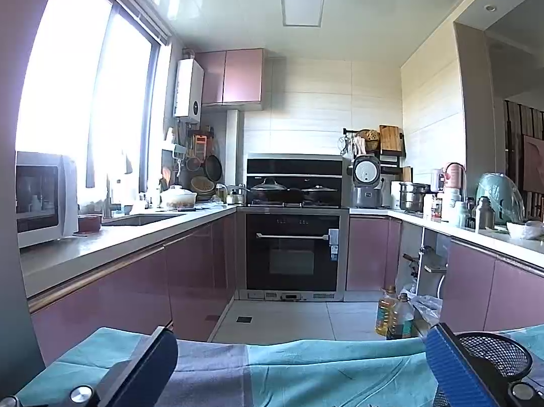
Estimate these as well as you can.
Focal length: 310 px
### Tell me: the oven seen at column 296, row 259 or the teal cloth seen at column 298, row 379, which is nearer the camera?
The teal cloth

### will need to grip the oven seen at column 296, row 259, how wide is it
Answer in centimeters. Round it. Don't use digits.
Eighty-one centimetres

